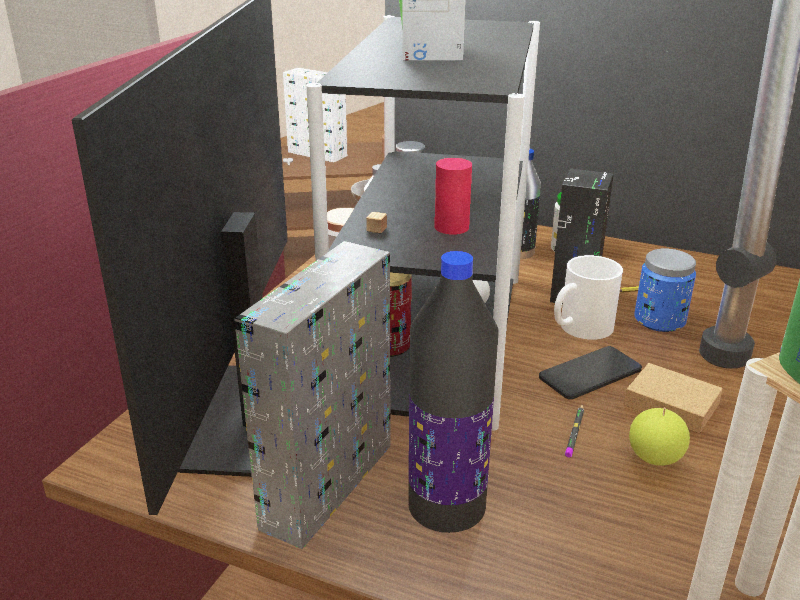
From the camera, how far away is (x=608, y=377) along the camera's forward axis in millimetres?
1136

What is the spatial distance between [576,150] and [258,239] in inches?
29.05

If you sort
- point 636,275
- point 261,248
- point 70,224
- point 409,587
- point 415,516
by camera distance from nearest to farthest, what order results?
point 409,587
point 415,516
point 261,248
point 70,224
point 636,275

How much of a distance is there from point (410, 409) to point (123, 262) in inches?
13.36

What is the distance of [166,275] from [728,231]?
112.7 cm

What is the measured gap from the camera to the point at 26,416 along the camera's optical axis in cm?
127.3

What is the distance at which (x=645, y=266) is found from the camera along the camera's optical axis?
4.088 ft

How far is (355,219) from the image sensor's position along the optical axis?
108.7 centimetres

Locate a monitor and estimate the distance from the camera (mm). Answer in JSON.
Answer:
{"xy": [188, 236], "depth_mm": 799}

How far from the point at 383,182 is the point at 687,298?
49.0cm

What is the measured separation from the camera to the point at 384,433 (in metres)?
0.989

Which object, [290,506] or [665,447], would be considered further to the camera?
[665,447]

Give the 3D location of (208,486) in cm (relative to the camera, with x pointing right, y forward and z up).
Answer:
(-22.3, 95.2, -21.7)

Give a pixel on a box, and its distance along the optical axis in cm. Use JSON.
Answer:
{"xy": [316, 388], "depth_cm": 81.1}

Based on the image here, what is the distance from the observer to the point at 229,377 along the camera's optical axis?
1.129m

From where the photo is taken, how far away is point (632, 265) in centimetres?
145.7

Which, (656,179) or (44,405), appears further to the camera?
(656,179)

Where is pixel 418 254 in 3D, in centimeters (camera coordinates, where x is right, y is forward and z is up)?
(2.3, 99.5, 5.5)

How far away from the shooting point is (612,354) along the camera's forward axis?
3.894ft
